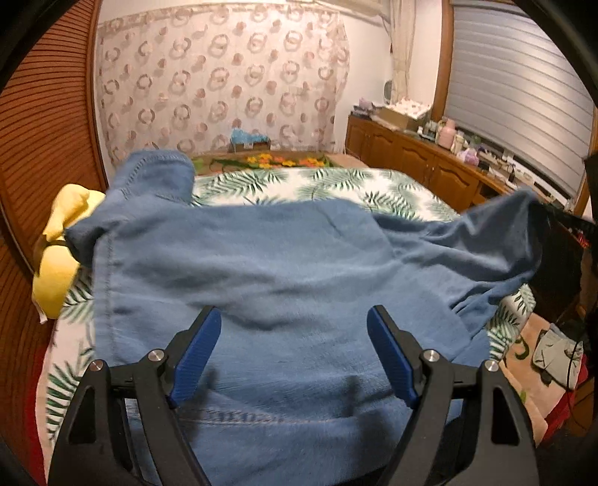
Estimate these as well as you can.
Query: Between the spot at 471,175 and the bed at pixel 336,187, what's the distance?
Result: 1183 millimetres
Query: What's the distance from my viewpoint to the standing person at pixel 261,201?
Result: I can't find the standing person in this picture.
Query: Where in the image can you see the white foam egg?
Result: There isn't a white foam egg in this view.
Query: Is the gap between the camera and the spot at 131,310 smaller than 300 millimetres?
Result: yes
